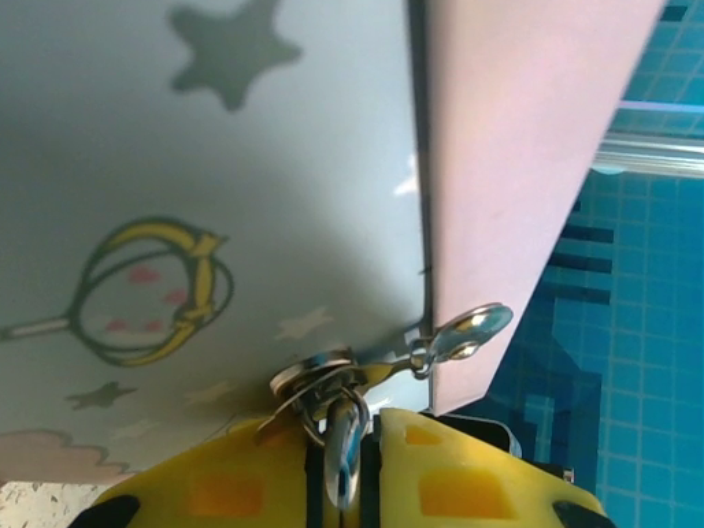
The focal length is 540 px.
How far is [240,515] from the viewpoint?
62 mm

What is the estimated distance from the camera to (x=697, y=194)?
2.379 feet

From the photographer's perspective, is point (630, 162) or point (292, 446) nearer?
point (292, 446)

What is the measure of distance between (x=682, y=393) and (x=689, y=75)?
375 mm

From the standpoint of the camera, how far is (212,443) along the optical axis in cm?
7.8

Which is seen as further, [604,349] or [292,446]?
[604,349]

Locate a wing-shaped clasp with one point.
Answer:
(462, 331)

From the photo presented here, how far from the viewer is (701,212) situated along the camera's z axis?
2.352 feet

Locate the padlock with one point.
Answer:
(338,447)

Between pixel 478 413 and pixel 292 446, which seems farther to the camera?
pixel 478 413

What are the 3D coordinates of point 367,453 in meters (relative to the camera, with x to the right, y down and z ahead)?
(0.002, 0.027, 0.076)

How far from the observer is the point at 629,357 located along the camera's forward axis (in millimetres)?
674

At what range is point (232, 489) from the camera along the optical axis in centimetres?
6.8

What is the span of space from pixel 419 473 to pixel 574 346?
68.1 centimetres

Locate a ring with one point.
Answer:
[312,375]

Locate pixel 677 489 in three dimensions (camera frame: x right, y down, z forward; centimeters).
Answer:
(36.9, 25.5, 62.0)

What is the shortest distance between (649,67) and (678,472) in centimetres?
46.9

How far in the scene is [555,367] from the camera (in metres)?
0.685

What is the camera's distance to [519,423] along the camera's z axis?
2.196 feet

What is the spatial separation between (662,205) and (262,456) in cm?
79.2
